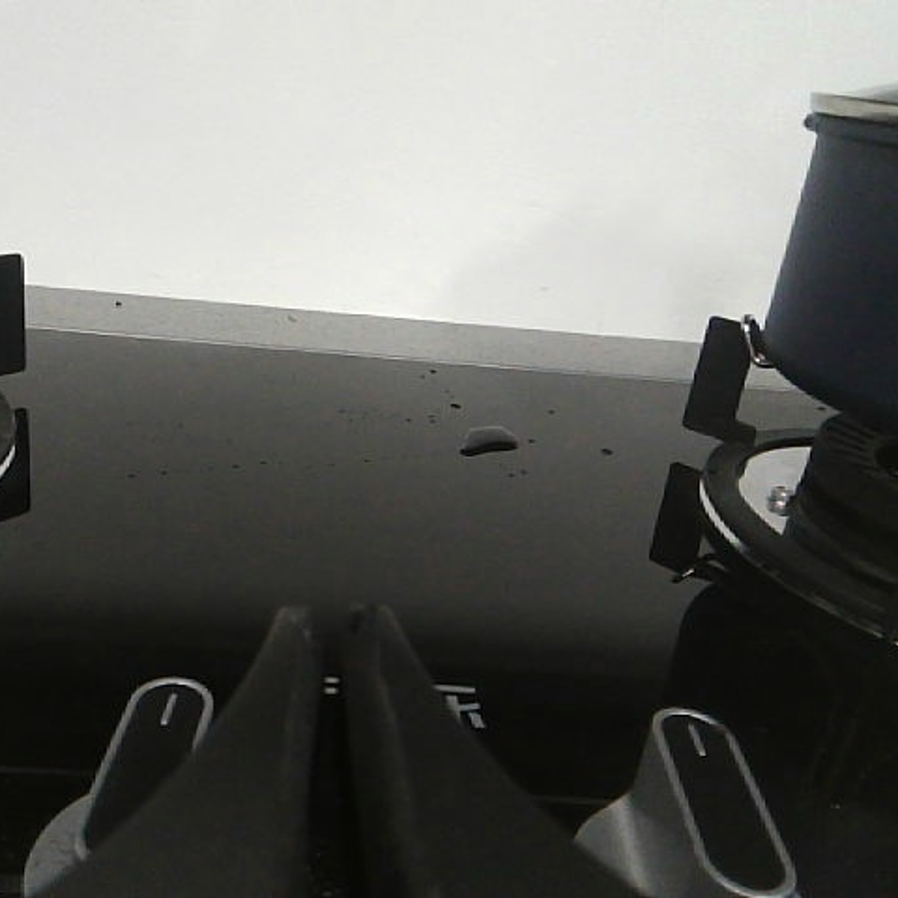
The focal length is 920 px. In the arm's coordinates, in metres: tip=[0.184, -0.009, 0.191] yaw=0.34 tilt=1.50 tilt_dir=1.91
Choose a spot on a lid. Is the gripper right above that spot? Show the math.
Lid: pixel (893, 111)
Spot straight below the gripper: below the image
Gap right in the image: about 0.152 m
Gap up in the image: about 0.178 m
Image right, in the arm's axes = (cos(yaw), sin(yaw)) = (cos(0.34), sin(0.34)) = (0.943, 0.333)
Image up, in the arm's axes = (-sin(yaw), cos(yaw)) = (-0.333, 0.943)
Move = gap right * image right + gap up * image up = 0.152 * (0.943, 0.333) + 0.178 * (-0.333, 0.943) = (0.084, 0.218) m
Goal = tip + move = (0.184, -0.009) + (0.084, 0.218) = (0.268, 0.209) m
Length of the move = sqrt(0.084^2 + 0.218^2) = 0.234 m
Lined up (within 0.02 m)? 0.234 >= 0.02, so no
